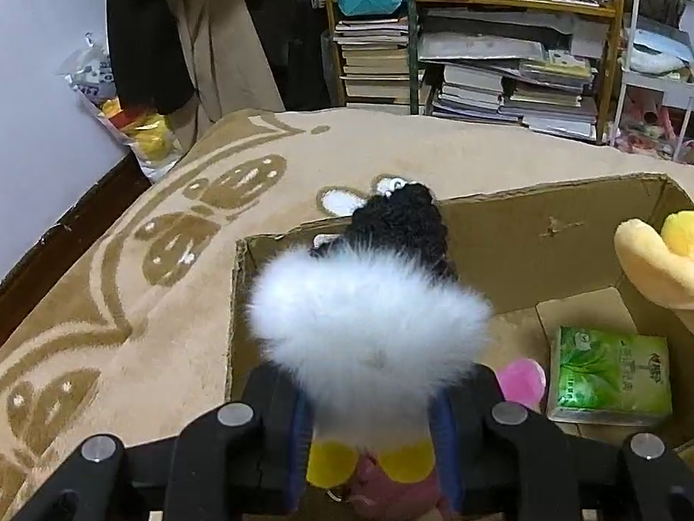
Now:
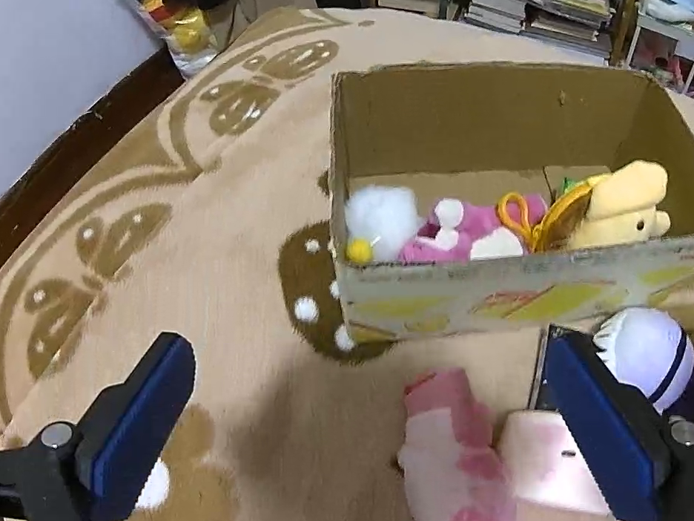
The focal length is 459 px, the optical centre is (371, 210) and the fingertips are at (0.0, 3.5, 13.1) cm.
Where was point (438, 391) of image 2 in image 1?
out of view
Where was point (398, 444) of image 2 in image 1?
out of view
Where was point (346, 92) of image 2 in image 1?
[257, 261]
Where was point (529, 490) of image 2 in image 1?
out of view
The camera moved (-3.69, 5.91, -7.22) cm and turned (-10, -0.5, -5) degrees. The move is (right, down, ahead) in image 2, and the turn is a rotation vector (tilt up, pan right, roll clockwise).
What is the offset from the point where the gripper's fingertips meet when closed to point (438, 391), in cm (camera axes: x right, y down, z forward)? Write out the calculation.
Same point in image 1: out of view, so can't triangulate
Estimated depth ≈ 24.8 cm
Right of the camera ≈ 3.9 cm
Down from the camera ≈ 10.5 cm
Offset = (right, down, depth) - fingertips = (3.9, 10.5, 24.8) - (0.0, 3.5, 13.1) = (3.9, 7.0, 11.7) cm
Between the fingers? no
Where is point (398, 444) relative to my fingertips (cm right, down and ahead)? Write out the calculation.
Same point in image 1: out of view, so can't triangulate
Estimated depth ≈ 25.4 cm
Right of the camera ≈ 1.7 cm
Down from the camera ≈ 14.3 cm
Offset = (right, down, depth) - fingertips = (1.7, 14.3, 25.4) - (0.0, 3.5, 13.1) = (1.7, 10.8, 12.3) cm
Between the fingers? no
